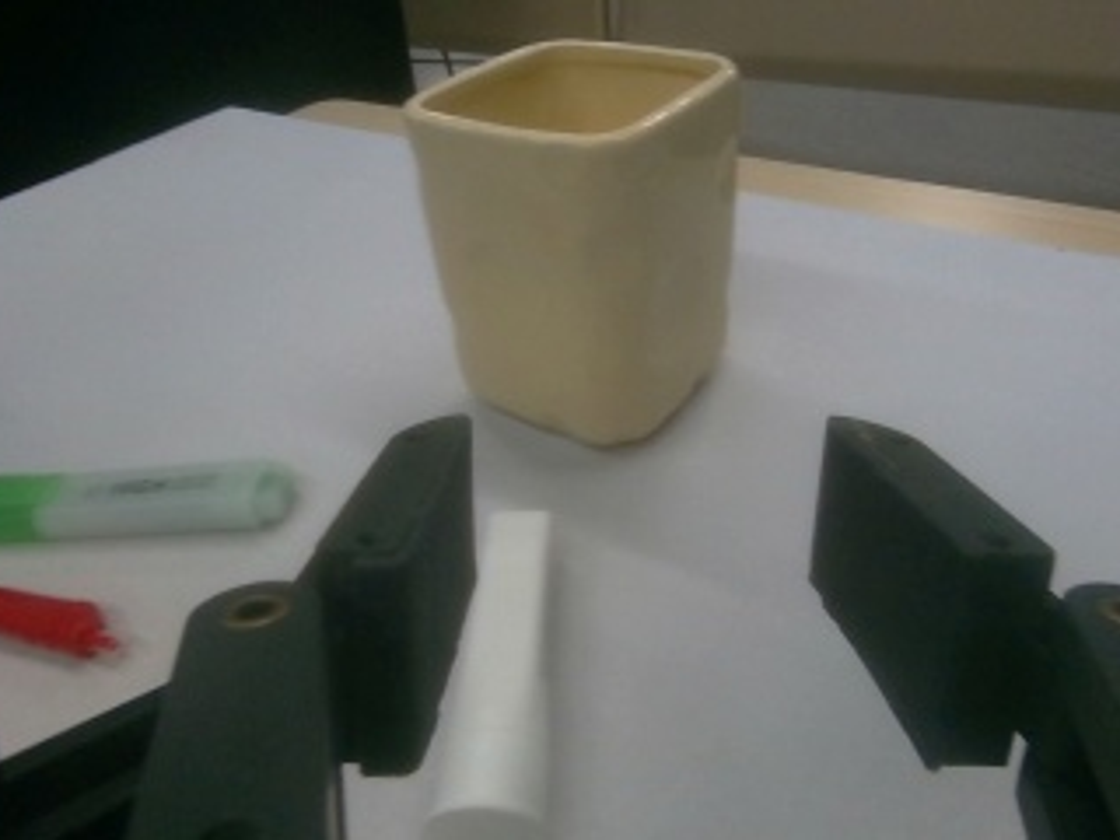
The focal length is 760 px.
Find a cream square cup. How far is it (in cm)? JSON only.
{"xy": [575, 141], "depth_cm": 19.8}
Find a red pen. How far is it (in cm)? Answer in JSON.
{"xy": [61, 624], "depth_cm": 21.6}
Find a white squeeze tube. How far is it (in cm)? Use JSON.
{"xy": [491, 782], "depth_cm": 15.6}
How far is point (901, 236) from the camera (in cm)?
36.8
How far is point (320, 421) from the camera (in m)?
0.29
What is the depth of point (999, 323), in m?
0.31
